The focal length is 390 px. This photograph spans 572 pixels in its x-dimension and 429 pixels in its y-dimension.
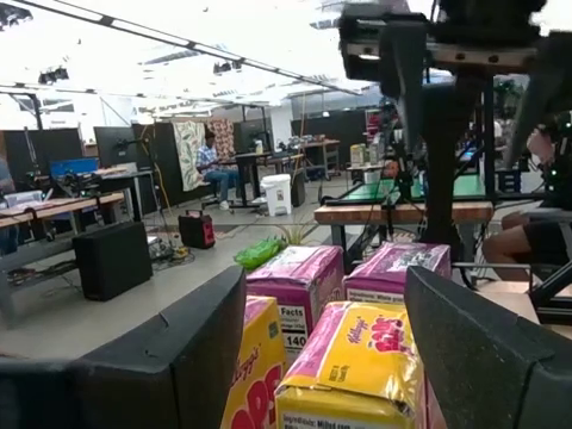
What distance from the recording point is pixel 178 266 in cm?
427.9

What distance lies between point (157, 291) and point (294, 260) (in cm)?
362.4

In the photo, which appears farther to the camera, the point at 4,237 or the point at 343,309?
the point at 4,237

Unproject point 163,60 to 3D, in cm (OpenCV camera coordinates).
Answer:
(-174.1, -220.5, 555.1)

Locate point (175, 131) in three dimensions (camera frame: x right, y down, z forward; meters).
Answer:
(-1.521, -1.147, 5.386)

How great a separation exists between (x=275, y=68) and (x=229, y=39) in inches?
28.94

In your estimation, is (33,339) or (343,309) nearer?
(343,309)

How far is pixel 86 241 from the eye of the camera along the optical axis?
11.453 feet

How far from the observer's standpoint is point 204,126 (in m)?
5.696

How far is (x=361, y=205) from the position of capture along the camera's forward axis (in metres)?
1.833

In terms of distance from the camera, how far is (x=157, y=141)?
17.245ft

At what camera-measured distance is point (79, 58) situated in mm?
5114

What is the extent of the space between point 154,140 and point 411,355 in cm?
549.6

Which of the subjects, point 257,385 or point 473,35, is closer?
point 257,385

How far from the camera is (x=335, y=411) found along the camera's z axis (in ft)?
0.372

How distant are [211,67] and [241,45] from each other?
0.567m

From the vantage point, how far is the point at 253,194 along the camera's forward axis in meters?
6.044
